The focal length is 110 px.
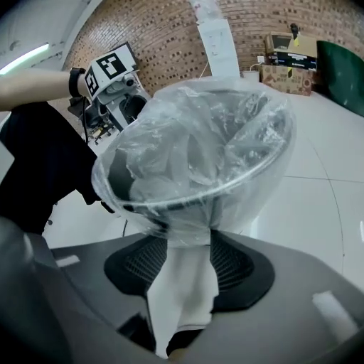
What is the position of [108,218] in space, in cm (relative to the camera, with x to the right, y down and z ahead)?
(-37.3, 18.2, 47.7)

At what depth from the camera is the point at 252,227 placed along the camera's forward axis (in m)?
0.265

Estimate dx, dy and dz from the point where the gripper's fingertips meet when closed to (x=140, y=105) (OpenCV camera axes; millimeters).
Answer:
(-106, -238, 116)

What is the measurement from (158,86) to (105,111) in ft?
6.483

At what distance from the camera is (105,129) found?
1.862m

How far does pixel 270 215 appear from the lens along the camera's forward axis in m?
0.259

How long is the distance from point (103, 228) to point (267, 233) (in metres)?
0.676

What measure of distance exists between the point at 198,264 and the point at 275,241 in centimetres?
22.7

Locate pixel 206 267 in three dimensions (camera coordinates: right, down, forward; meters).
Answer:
(0.065, 0.239, 0.251)

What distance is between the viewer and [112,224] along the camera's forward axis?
17.51 inches

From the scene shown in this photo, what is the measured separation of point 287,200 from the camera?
0.831 ft

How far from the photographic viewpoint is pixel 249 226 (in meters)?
0.272

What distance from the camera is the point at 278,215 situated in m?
0.248

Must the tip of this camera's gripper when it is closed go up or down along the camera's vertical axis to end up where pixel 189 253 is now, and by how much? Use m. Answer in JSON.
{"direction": "down", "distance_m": 0.167}

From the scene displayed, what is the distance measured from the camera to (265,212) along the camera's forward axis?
0.884 feet

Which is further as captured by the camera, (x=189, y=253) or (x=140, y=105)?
(x=189, y=253)

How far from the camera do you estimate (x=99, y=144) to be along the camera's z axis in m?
1.795

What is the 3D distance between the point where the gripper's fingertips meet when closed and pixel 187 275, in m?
0.266

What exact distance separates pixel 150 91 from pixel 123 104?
6.767ft

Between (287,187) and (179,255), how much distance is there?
0.425m

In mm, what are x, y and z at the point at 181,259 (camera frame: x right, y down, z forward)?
(-6, 236, 289)

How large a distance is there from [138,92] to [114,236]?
53.1 centimetres
